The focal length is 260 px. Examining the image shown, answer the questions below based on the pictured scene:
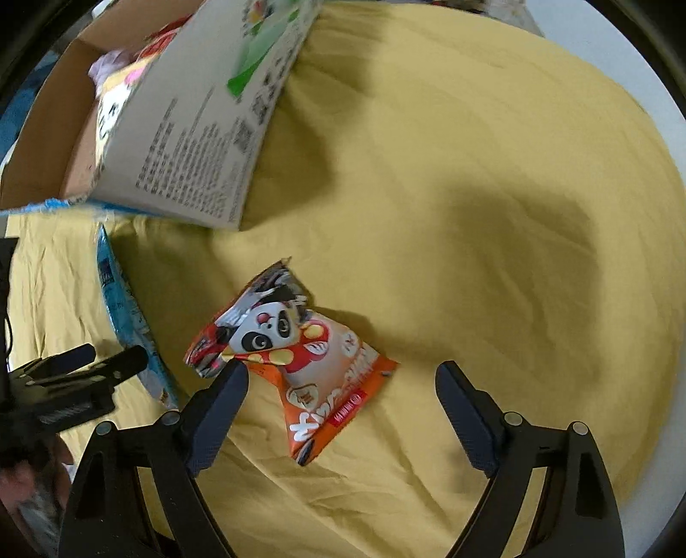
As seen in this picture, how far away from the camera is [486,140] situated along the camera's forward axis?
0.128m

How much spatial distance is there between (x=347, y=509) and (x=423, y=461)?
0.071m

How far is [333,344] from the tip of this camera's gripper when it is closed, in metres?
0.012

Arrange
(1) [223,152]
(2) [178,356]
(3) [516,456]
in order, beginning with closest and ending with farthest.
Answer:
(3) [516,456] → (1) [223,152] → (2) [178,356]

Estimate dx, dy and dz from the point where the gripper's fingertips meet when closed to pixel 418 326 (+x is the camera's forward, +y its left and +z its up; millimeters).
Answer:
(9, -41, 19)

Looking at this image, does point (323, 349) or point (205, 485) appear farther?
point (205, 485)

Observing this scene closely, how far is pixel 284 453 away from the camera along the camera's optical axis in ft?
0.501

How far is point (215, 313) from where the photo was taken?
155 mm

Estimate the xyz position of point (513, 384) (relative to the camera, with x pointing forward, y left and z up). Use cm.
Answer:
(12.6, -10.3, -5.4)

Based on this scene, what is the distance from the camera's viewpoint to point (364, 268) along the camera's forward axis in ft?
0.464

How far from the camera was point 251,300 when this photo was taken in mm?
131

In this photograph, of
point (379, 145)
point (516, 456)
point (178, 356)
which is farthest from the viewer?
point (178, 356)

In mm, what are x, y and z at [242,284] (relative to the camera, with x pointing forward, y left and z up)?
(152, 59, 5)

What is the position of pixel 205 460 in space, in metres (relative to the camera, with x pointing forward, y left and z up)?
(0.060, 0.041, -0.050)

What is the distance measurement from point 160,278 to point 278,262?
9.6cm

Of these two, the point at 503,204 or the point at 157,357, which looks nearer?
the point at 503,204

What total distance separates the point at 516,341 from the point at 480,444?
0.291 ft

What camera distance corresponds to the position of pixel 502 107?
125mm

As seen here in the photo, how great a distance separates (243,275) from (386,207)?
0.300ft

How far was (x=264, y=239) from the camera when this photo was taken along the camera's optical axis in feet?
0.487

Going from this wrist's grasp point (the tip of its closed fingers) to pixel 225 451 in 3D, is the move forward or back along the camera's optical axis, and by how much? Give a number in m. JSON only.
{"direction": "forward", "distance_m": 0.030}

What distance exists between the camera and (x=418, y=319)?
13.8 centimetres

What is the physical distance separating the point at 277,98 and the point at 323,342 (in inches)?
6.44

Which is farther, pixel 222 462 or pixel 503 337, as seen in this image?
pixel 222 462

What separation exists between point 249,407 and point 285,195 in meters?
0.136

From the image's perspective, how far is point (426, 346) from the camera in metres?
0.137

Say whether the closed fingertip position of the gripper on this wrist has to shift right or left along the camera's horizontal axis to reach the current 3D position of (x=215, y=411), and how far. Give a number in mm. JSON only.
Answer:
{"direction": "left", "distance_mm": 42}
